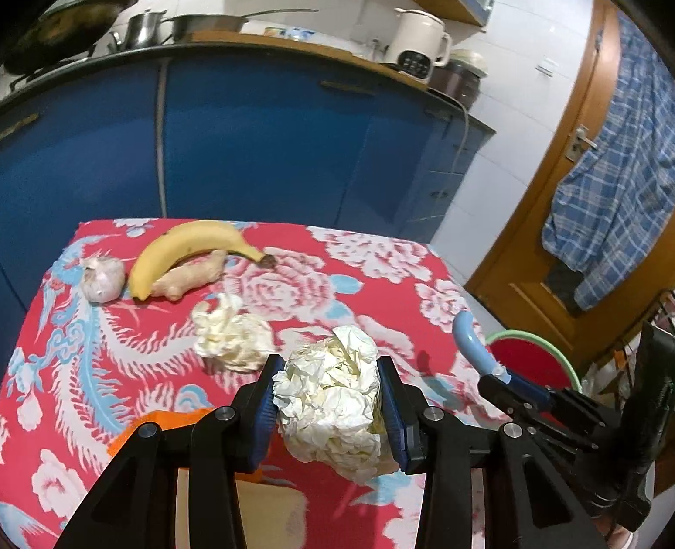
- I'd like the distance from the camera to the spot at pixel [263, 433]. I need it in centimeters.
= 7.3
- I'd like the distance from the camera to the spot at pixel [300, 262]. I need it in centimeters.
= 31.4
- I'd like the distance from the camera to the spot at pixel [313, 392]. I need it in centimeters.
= 8.7
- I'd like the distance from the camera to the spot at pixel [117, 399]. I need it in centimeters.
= 14.2
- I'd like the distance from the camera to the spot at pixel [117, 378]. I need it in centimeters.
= 15.4
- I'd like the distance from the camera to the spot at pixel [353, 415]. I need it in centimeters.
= 8.5
